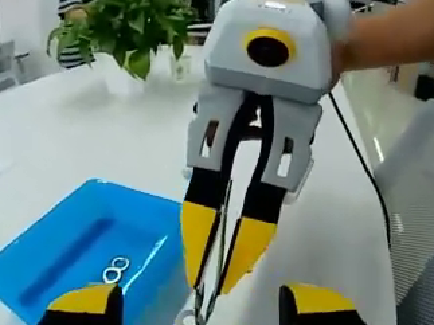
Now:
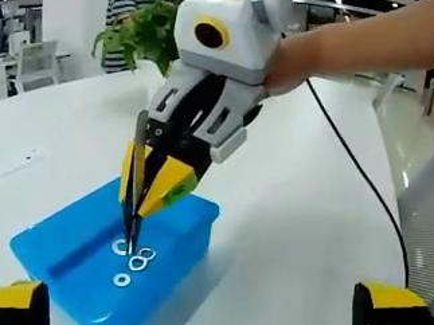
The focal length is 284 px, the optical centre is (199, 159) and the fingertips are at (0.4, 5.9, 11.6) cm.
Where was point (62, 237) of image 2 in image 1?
[34, 255]
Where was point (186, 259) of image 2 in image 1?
[161, 265]
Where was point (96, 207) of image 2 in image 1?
[63, 219]
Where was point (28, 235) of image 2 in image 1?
out of view
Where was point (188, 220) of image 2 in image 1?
[159, 222]
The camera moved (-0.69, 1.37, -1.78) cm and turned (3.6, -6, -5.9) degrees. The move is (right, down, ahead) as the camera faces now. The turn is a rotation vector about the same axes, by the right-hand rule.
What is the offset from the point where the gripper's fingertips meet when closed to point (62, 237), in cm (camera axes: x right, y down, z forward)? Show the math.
Match in image 1: (34, 255)
Lens distortion: too large to triangulate
Depth ≈ 24.7 cm
Right of the camera ≈ -13.4 cm
Down from the camera ≈ 7.5 cm
Offset = (right, down, depth) - fingertips = (-13.4, 7.5, 24.7) - (0.4, 5.9, 11.6) = (-13.8, 1.6, 13.1) cm
Would closing now pinch that exact spot? no
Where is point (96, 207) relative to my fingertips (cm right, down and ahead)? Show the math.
Match in image 1: (63, 219)
Lens distortion: too large to triangulate
Depth ≈ 28.3 cm
Right of the camera ≈ -10.9 cm
Down from the camera ≈ 5.0 cm
Offset = (right, down, depth) - fingertips = (-10.9, 5.0, 28.3) - (0.4, 5.9, 11.6) = (-11.3, -0.9, 16.7) cm
Would closing now pinch that exact spot? no
